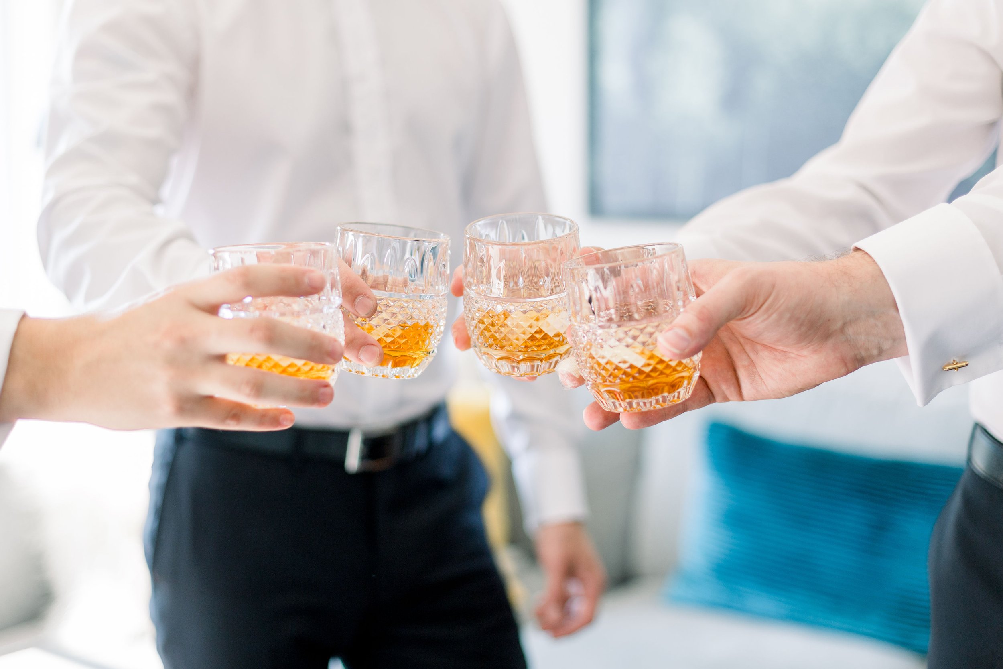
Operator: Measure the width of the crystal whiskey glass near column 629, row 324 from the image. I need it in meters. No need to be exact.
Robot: 0.07 meters.
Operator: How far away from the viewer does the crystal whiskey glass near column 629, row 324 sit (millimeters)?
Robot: 653 millimeters.
